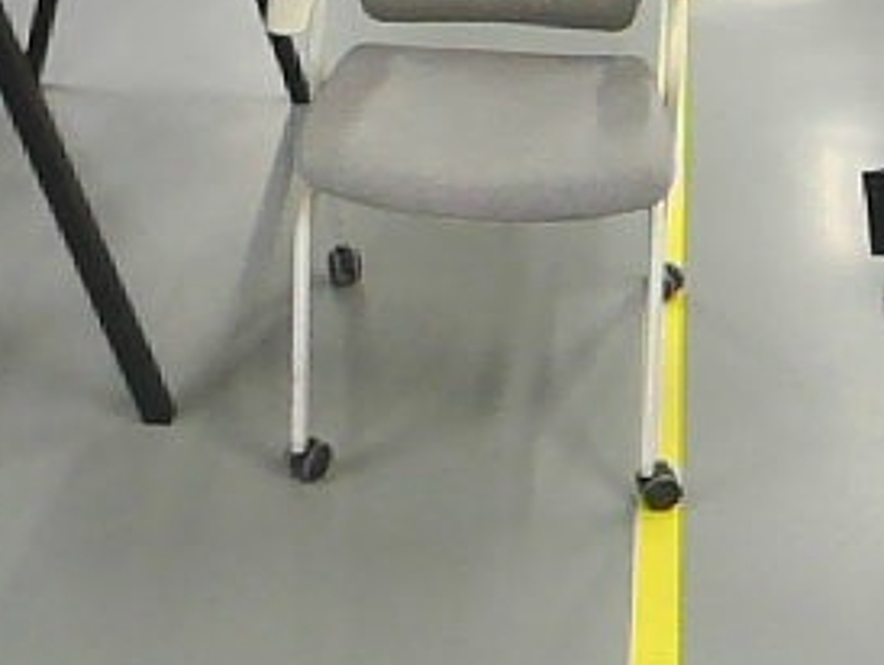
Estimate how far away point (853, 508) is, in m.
2.047
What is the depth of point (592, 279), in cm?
262.5
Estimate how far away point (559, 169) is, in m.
1.900
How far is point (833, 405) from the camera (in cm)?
218.3
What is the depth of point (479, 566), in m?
1.890
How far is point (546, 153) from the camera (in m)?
1.935
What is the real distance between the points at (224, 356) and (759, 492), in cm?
77.5
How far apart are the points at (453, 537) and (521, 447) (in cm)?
24.0
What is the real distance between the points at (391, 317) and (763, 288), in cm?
56.9
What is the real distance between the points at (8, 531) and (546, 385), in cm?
75.9
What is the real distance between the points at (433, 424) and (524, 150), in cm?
45.6
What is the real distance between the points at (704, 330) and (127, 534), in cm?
89.2
